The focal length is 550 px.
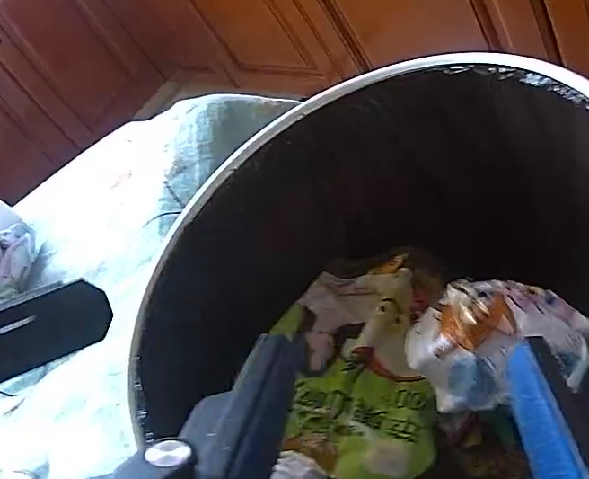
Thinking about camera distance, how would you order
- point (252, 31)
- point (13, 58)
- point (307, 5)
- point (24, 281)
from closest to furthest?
point (24, 281) < point (307, 5) < point (252, 31) < point (13, 58)

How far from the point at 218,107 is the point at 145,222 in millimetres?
107

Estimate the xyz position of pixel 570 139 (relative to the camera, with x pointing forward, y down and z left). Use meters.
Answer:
(0.177, -0.035, -0.098)

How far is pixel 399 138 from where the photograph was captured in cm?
23.4

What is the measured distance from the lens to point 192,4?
3.566ft

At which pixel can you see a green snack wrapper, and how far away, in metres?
(358, 413), 0.205 metres

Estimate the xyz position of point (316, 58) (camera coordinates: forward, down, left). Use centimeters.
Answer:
(95.7, -32.3, -3.4)

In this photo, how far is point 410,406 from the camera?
0.682ft

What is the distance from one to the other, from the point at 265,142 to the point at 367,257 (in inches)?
3.00

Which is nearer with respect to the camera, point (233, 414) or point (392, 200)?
point (233, 414)

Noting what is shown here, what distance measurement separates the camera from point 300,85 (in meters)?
1.09

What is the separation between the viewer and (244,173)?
0.795 feet

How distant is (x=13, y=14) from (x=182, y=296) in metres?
1.42

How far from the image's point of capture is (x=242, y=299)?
0.802ft

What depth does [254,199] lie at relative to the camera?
0.25 metres

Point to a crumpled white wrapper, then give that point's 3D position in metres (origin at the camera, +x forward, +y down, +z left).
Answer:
(494, 333), at (0.183, 0.034, -0.069)

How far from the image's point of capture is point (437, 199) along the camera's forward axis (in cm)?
24.8

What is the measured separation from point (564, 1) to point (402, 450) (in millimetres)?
511
